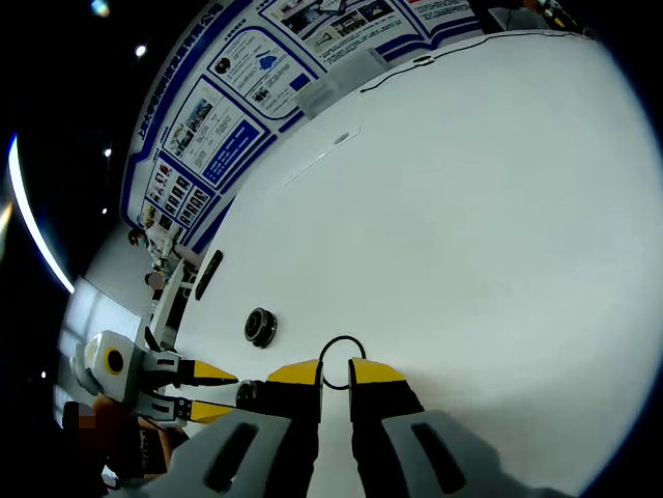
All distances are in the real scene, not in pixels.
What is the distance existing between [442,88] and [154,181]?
3406 millimetres

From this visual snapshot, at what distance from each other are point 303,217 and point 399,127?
0.696ft

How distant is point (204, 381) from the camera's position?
162mm

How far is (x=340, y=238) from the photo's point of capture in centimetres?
23.7

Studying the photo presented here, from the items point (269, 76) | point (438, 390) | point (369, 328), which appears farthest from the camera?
point (269, 76)

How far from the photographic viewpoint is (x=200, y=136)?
1815 millimetres

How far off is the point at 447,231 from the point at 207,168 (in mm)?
2778

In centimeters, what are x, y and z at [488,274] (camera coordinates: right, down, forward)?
(9.6, 1.1, 11.4)

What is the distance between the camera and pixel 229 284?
0.400m

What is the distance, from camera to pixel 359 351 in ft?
0.486

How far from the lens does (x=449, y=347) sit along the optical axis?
109mm

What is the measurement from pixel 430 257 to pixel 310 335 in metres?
0.122

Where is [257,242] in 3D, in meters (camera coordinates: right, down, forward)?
(-0.153, -0.029, 0.408)

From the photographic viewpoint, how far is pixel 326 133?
540 millimetres

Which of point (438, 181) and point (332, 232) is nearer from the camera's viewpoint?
point (438, 181)

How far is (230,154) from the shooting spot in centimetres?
204.8

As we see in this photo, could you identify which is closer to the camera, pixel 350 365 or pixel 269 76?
pixel 350 365

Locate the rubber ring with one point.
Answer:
[341, 343]
